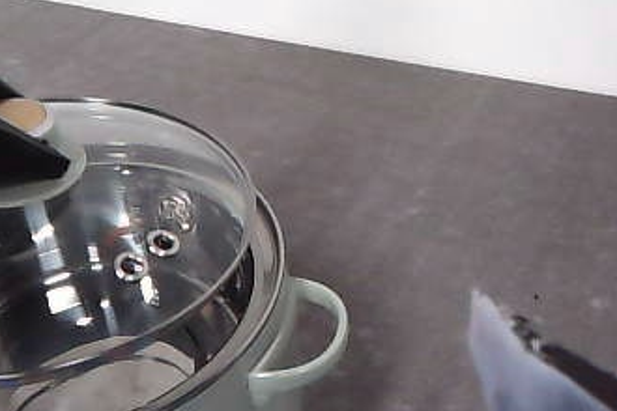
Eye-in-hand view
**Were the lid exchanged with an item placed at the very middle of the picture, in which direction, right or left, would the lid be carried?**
Right.

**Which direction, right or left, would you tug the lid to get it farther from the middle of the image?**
Left.

